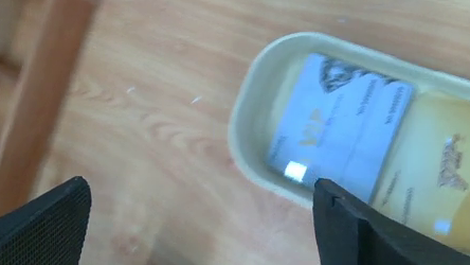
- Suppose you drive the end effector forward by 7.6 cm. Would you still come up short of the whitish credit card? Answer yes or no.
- Yes.
